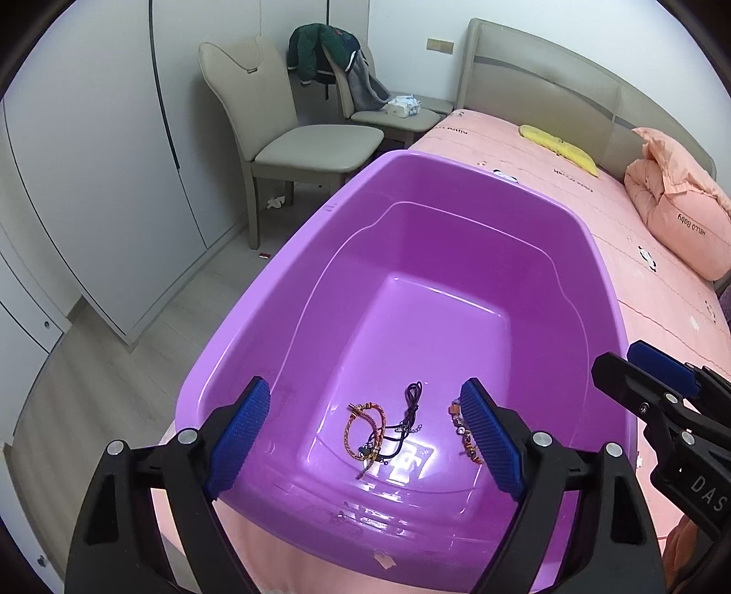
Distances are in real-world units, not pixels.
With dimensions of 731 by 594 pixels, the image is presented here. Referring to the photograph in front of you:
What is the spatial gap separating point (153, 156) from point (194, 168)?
19.4cm

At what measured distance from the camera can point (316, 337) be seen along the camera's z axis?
0.231m

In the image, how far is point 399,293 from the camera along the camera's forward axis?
39.4cm

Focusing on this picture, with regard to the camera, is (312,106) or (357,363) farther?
(312,106)

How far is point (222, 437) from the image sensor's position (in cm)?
7.1

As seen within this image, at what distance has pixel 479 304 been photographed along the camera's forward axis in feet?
1.268

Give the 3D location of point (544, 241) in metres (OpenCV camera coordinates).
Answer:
(0.219, -0.079, 0.289)

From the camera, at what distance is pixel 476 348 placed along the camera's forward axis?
34.4 cm

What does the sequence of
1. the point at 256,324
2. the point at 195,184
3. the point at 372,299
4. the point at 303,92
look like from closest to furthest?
the point at 256,324, the point at 372,299, the point at 195,184, the point at 303,92

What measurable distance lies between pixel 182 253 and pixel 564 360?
1.198m

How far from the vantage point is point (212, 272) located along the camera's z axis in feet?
3.458

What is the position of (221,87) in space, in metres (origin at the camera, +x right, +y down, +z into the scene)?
(-0.435, -0.652, 0.563)

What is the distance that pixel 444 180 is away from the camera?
298mm

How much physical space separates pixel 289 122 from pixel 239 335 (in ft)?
3.631

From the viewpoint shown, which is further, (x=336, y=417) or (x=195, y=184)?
(x=195, y=184)

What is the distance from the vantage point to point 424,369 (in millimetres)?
322

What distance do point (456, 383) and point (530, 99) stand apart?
1.636 m

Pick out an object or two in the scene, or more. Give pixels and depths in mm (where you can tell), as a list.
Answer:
- black cord [410, 408]
- beaded bracelet [460, 429]
- braided orange bracelet [366, 426]
- purple tub [411, 237]: 366 mm
